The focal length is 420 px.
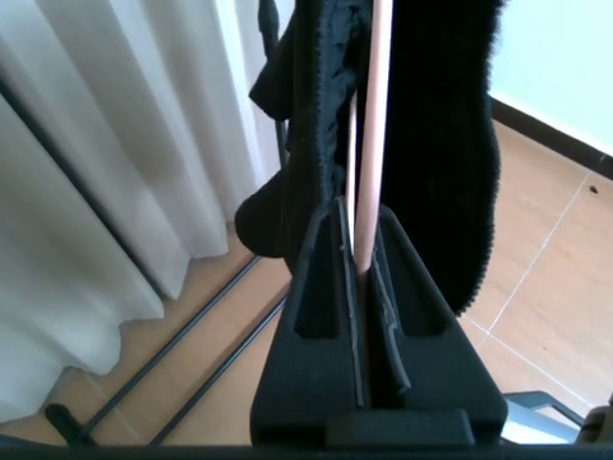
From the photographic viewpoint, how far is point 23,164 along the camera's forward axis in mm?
671

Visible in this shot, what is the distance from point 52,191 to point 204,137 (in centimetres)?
35.5

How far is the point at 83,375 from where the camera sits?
3.691 ft

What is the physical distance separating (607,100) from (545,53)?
0.808 feet

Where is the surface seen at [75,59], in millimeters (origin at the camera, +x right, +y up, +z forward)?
(-351, 260, 642)

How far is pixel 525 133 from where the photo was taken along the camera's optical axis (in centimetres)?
156.8

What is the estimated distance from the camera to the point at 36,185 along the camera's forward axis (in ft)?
2.339

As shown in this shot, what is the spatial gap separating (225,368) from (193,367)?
88 millimetres

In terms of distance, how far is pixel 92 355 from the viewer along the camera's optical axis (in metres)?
1.055

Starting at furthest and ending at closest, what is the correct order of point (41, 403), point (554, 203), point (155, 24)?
point (554, 203) > point (41, 403) > point (155, 24)

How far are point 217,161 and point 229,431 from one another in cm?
68.1

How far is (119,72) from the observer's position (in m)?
0.697

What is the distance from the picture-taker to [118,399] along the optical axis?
3.555ft

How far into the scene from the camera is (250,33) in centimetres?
87.0

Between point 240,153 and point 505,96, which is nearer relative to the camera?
point 240,153

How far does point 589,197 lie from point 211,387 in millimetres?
1389

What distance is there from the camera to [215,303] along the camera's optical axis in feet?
4.026

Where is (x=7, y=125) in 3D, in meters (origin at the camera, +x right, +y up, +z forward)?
(-0.433, 0.151, 0.613)

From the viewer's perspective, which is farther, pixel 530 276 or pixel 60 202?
pixel 530 276

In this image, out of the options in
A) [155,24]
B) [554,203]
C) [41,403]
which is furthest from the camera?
[554,203]

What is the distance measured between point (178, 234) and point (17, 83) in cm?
59.1

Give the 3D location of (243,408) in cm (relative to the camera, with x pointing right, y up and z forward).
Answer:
(-16.2, -45.8, 106.9)

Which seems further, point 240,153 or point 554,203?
point 554,203
